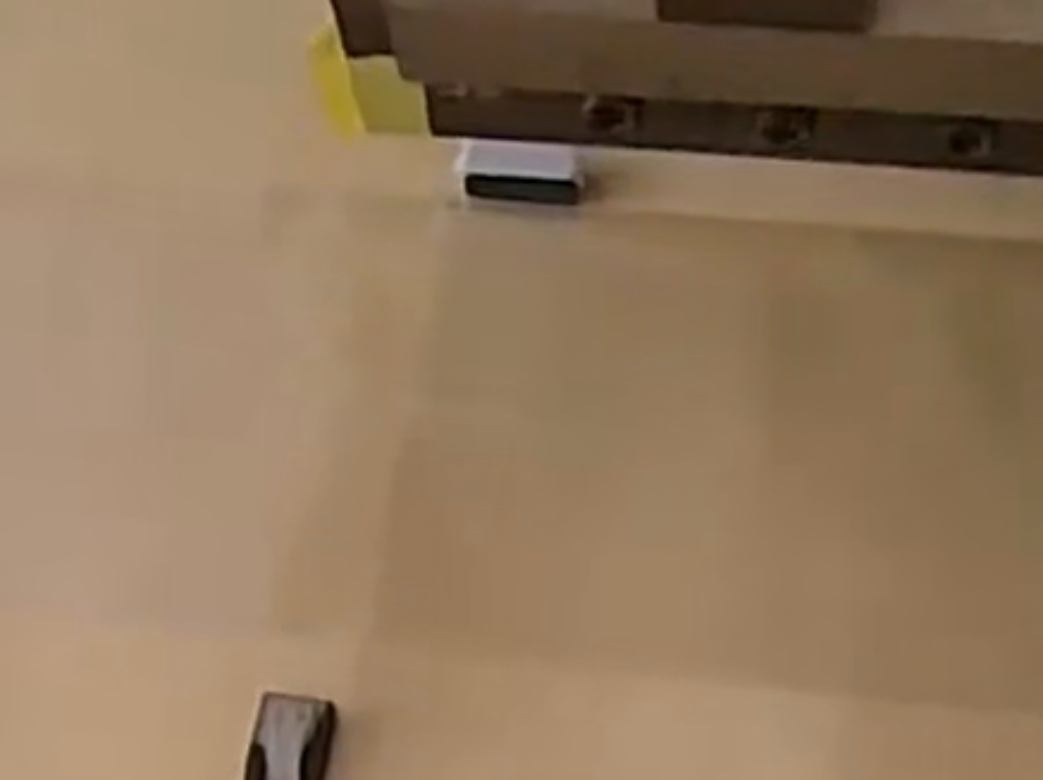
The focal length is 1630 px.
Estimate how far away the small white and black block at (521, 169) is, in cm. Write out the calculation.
Endpoints: (456, 170), (587, 179)
True size ≈ 2.7 cm
Apparent size = sqrt((587 - 456)^2 + (179 - 170)^2) = 131 px
Distance from the camera = focal length * true size / apparent size = 1630 * 2.7 / 131 = 33.6 cm
